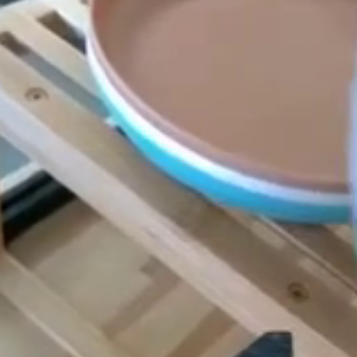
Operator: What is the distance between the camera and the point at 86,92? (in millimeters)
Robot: 336 mm.
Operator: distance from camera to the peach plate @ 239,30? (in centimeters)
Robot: 35.0 cm.
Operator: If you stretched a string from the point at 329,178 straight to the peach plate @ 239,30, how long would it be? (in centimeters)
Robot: 11.5 cm.
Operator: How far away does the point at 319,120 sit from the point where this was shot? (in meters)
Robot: 0.313 m.
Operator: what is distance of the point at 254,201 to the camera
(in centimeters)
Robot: 27.4 cm.
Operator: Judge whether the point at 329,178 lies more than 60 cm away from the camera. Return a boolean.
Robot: False
